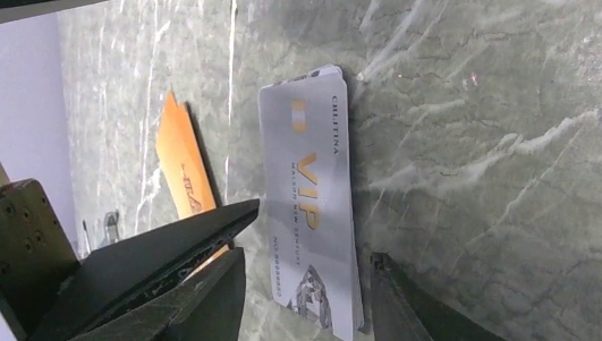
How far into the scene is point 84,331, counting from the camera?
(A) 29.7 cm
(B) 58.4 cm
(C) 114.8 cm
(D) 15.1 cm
(D) 15.1 cm

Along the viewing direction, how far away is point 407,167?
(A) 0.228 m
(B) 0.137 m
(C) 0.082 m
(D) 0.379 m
(B) 0.137 m

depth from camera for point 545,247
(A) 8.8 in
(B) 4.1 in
(B) 4.1 in

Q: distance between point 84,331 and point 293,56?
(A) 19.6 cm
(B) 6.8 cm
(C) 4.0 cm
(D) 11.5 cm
(D) 11.5 cm

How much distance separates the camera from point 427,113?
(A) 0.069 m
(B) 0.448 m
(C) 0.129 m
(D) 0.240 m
(C) 0.129 m

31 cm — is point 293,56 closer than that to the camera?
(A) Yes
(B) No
(A) Yes

